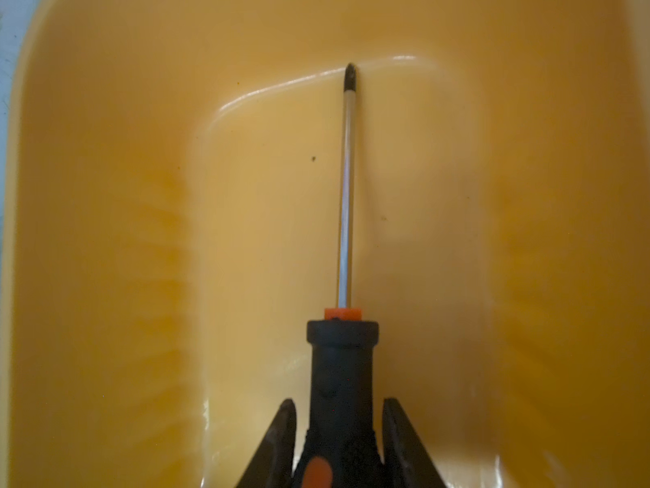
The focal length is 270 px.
**Question:** Looking at this photo, what's the depth of the screwdriver at <346, 190> in mm?
**Answer:** 110

**Question:** What's the distance between the screwdriver at <346, 190> and pixel <370, 112> in mm?
**Answer:** 38

**Question:** which is nearer, pixel <342, 473> or pixel <485, 438>
**Answer:** pixel <342, 473>

**Question:** Find the distance between pixel <73, 168> and the camera. Give it in mm.
**Answer:** 111

**Question:** distance from camera to pixel <447, 100> in mm?
**Answer:** 112

**Question:** So how far away from us is pixel <396, 65> in this picture in mm?
**Answer:** 119

**Question:** Tell me the distance from the viewpoint to pixel <370, 112>. Give it in mm.
**Answer:** 122

